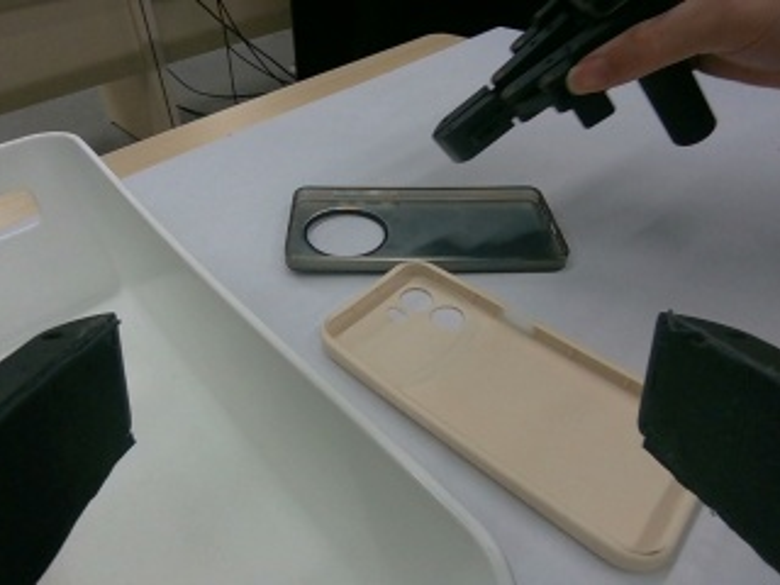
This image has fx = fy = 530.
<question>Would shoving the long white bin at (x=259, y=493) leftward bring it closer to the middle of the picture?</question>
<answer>no</answer>
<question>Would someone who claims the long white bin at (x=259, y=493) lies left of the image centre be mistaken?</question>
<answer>no</answer>
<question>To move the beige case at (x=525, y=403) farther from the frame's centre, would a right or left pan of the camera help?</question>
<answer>left</answer>
